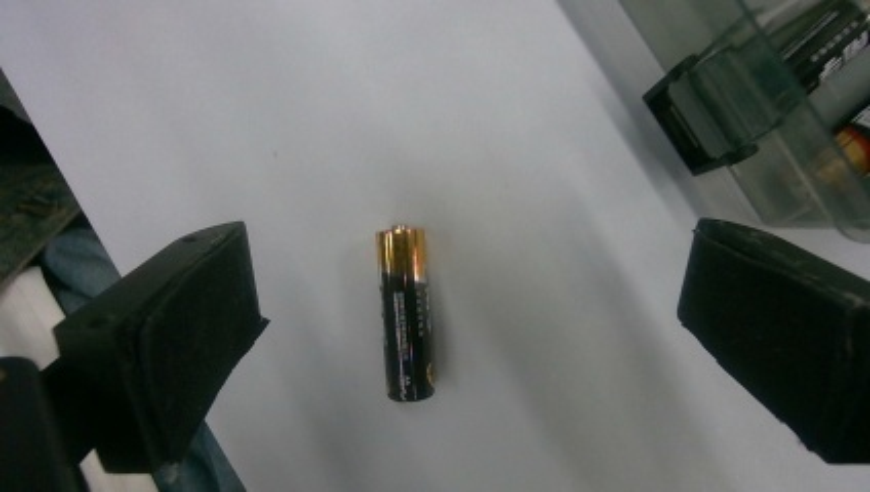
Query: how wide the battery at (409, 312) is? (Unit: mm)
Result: 13
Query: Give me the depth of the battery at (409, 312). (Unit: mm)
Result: 125
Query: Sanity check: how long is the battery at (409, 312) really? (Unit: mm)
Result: 49
